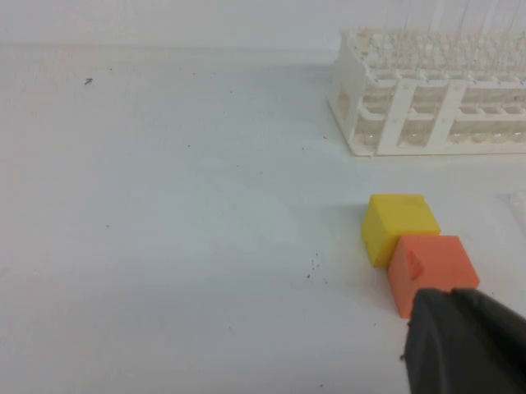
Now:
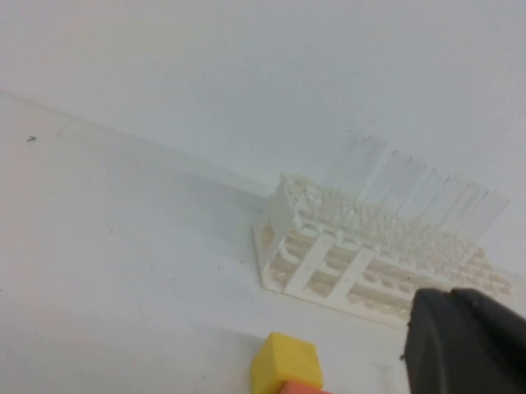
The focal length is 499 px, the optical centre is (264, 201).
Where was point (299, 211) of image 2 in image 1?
[370, 64]
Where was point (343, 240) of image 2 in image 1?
[428, 79]
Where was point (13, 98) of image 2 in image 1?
[59, 48]
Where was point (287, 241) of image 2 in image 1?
[365, 101]
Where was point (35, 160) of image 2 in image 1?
[98, 100]
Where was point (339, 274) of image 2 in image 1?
[433, 117]
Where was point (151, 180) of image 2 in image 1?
[212, 85]
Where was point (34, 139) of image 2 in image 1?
[91, 80]
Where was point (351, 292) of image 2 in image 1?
[452, 132]
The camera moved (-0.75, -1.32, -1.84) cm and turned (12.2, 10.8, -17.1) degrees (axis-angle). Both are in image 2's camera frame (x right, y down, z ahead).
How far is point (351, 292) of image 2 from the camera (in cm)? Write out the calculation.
Match in image 1: (452, 132)
Lens distortion: small
Without the rotation = (452, 132) rotated by (-12.2, -10.8, 17.1) degrees = (348, 280)
Shift in y = 280 - 292 = -12 px
Pixels from centre = 280 - 201 = 79 px
Depth = (focal length · move down - pixels from centre · move ahead) / shift = (499 · (-1.32) - 79 · (-1.84)) / (-12) = (-658.68 - (-145.36)) / (-12) = -513.32 / (-12) = 42.8 cm
